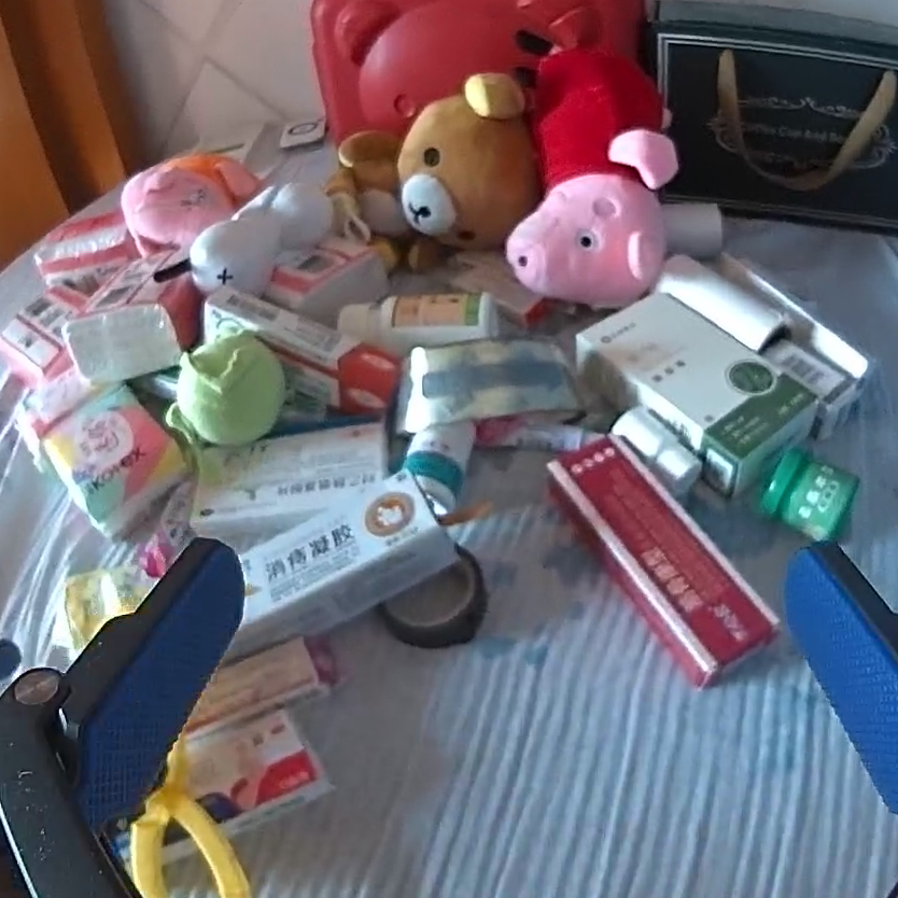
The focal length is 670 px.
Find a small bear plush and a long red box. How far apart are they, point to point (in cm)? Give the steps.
Small bear plush: at (464, 157), depth: about 46.6 cm
Long red box: at (698, 604), depth: about 28.2 cm
Difference in the image plane: about 28.3 cm
Depth difference = 46.6 - 28.2 = 18.4 cm
Straight-line distance = sqrt(difference in the image plane^2 + depth difference^2) = sqrt(28.3^2 + 18.4^2) = 33.8 cm
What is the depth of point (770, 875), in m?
0.198
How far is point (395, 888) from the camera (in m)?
0.210
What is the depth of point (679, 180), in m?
0.567
